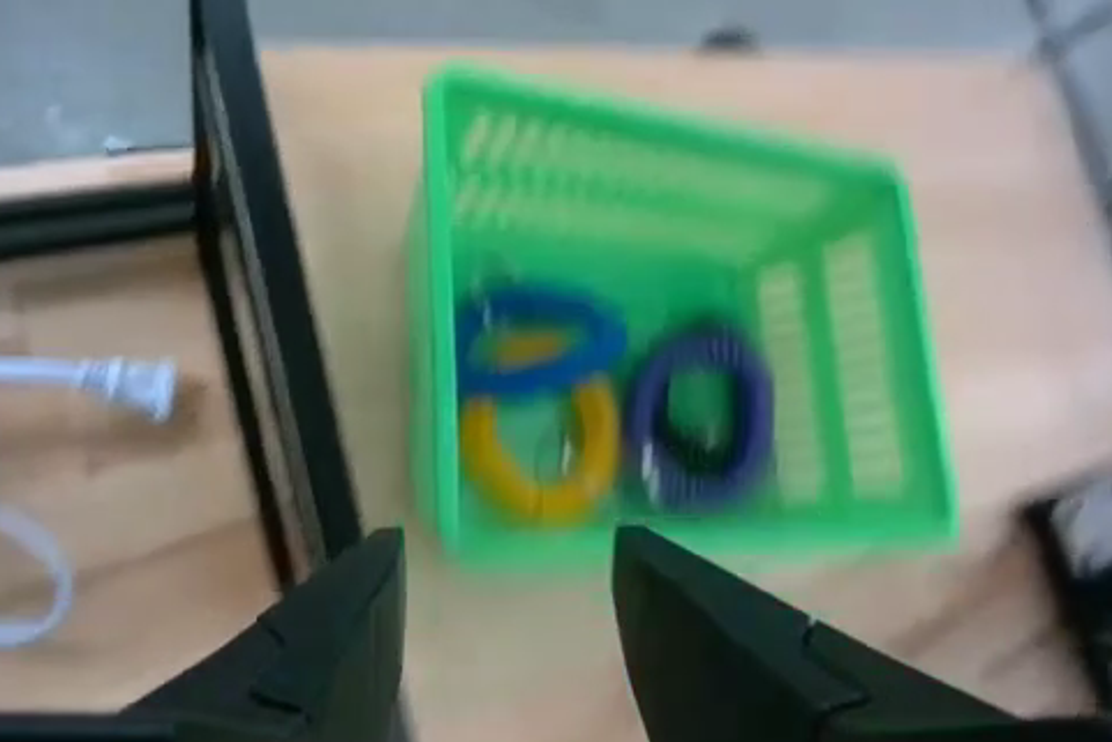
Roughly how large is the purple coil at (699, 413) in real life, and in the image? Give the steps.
Actual size ≈ 6.2 cm
Edge pixels: (699, 327), (699, 509)
Size in the image = 509 - 327 = 182 px
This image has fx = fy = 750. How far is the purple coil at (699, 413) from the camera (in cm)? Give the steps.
Distance = focal length · actual size / size in the image = 750 · 6.2 / 182 = 25.5 cm
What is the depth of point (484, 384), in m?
0.218
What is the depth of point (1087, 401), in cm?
32.8
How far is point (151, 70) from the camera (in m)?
1.200
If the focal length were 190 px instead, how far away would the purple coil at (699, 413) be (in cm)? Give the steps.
Distance = focal length · actual size / size in the image = 190 · 6.2 / 182 = 6.5 cm
